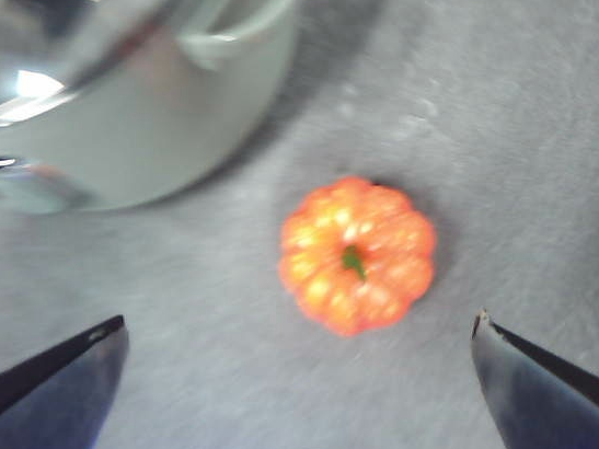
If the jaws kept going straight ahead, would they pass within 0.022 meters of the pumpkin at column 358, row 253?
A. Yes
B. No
B.
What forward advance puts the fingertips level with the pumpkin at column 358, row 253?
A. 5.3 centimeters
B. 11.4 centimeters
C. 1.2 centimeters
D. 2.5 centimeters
B.
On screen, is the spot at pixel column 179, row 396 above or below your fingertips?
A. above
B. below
B.
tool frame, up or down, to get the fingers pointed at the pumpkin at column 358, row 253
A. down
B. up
A.
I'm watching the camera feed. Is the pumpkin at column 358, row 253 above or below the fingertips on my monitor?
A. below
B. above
B.
